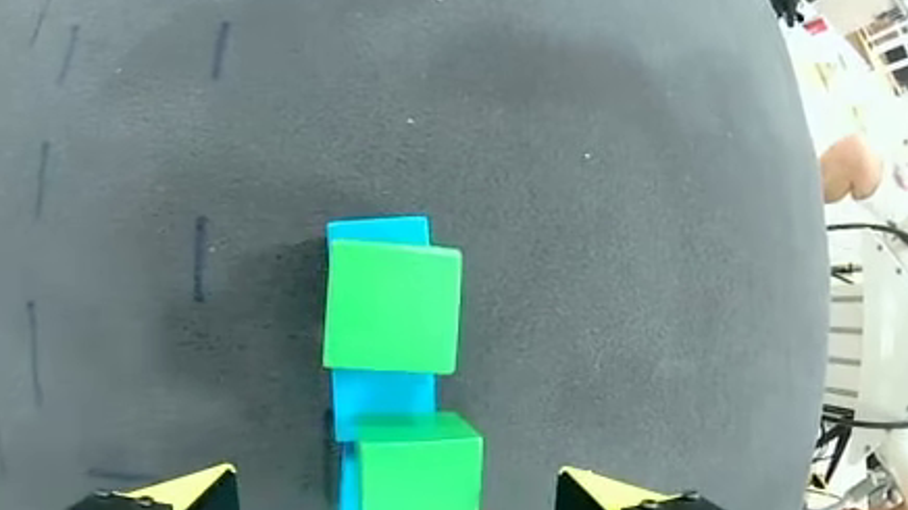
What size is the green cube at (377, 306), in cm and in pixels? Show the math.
Real span: about 3.0 cm
Edges: (328, 303), (459, 311)
Apparent span = sqrt((459 - 328)^2 + (311 - 303)^2) = 131 px
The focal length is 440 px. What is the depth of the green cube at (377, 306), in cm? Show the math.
Distance from the camera = focal length * real span / apparent span = 440 * 3.0 / 131 = 10.1 cm
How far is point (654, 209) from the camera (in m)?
0.17
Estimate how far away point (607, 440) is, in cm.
17.1
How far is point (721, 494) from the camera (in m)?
0.18
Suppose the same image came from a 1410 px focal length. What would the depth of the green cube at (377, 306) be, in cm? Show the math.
Distance from the camera = focal length * real span / apparent span = 1410 * 3.0 / 131 = 32.3 cm
